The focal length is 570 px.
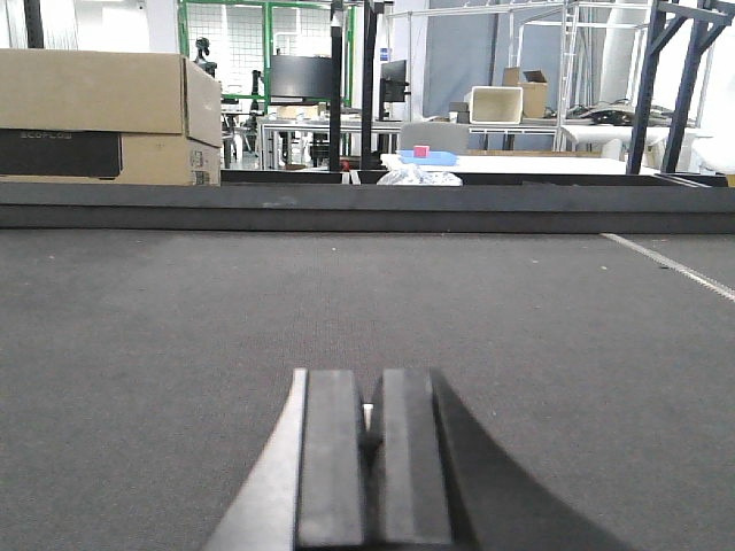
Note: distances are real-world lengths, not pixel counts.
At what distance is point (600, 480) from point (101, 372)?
1.348ft

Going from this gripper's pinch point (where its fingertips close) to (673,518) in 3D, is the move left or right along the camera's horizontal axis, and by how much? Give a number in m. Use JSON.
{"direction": "right", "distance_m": 0.179}

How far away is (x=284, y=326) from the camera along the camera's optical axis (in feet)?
2.001

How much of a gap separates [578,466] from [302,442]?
34.4 centimetres

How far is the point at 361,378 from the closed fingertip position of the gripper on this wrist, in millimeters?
390

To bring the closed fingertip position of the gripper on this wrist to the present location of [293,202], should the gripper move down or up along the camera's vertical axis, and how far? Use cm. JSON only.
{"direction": "up", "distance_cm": 12.6}

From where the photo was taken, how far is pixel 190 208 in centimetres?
100.7

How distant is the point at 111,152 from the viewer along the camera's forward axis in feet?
3.285

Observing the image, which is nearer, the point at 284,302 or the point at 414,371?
the point at 414,371

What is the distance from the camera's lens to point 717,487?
1.207ft

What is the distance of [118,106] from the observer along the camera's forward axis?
3.218 ft

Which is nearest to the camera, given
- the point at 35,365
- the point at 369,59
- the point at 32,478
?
the point at 32,478

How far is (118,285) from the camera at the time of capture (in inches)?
28.74

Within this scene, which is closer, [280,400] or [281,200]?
[280,400]

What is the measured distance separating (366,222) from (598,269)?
39.6cm

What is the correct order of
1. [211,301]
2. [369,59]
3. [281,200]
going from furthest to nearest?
[369,59], [281,200], [211,301]

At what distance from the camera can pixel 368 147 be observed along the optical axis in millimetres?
2253

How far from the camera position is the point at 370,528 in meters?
0.069

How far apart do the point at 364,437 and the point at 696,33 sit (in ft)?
7.289

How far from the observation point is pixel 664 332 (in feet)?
1.981

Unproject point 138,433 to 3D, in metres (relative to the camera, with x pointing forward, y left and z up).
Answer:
(0.418, 0.169, -0.129)

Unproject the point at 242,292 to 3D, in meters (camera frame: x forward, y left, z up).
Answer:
(0.710, 0.159, -0.044)

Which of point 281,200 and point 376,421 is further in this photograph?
point 281,200

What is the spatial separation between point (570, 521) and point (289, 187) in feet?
3.158

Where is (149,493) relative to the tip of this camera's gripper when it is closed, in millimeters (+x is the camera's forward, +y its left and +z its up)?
(234, 136, -116)

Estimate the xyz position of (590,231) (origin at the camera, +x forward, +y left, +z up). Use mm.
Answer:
(1029, -397, 46)

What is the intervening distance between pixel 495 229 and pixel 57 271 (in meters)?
0.694
